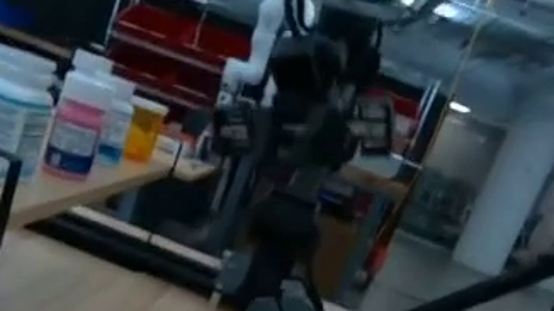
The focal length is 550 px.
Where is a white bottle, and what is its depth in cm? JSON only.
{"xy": [11, 107], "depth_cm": 34.5}
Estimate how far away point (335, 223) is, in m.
2.653
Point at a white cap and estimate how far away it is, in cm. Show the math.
Pixel: (85, 89)
Opposite edges: (63, 83), (113, 96)
Apparent span = √((113 - 63)² + (96 - 83)²) = 52 px
True span ≈ 3.9 cm
Distance from the camera = focal length · true span / apparent span = 550 · 3.9 / 52 = 41.2 cm
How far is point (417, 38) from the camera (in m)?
4.279
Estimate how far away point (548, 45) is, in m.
4.158
